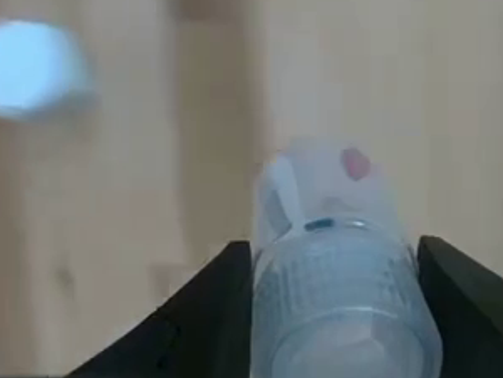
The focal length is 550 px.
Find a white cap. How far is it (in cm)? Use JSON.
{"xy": [22, 59], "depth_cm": 24.2}
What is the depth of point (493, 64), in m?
0.221
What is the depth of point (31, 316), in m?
0.328
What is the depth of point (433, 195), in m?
0.219
